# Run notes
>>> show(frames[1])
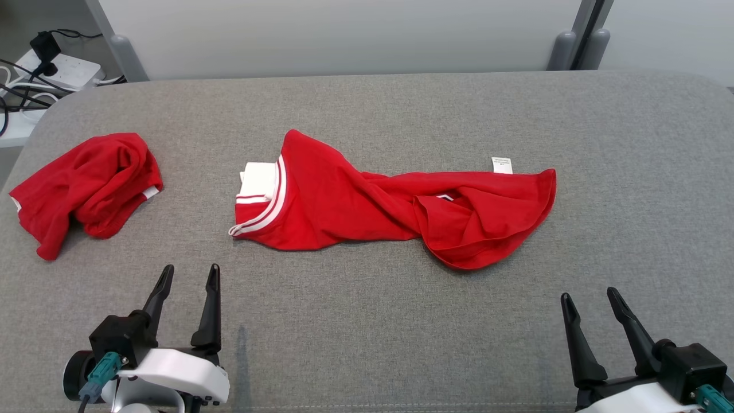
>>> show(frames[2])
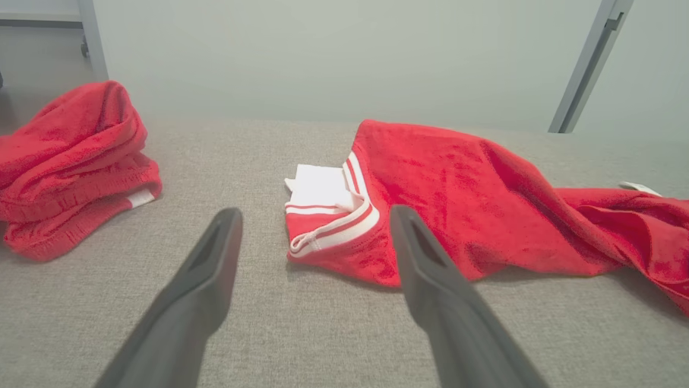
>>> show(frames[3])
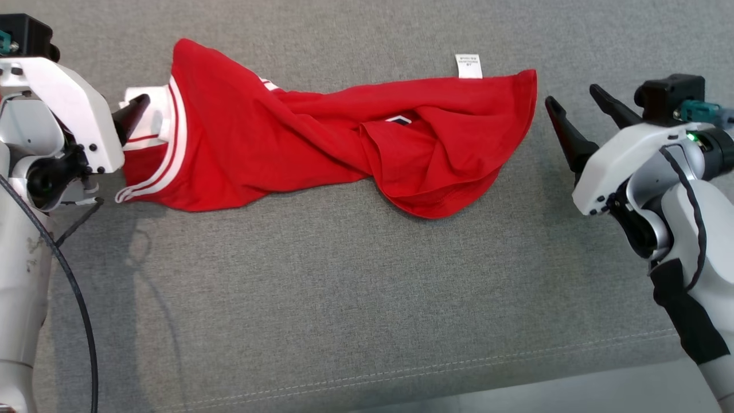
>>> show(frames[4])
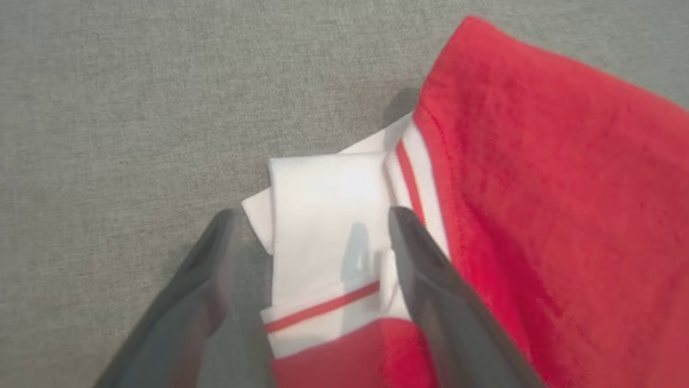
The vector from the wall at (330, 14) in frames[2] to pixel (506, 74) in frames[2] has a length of 39.2 centimeters.
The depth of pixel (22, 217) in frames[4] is 11.3 centimeters.
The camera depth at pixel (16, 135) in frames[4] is 11.9 centimeters.
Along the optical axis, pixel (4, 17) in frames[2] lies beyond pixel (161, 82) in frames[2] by 160.3 centimeters.
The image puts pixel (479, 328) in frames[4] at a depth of 6.9 centimeters.
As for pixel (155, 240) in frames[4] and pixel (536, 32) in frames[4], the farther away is pixel (536, 32) in frames[4].
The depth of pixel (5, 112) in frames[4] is 12.0 centimeters.
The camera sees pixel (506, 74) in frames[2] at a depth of 80.1 centimeters.
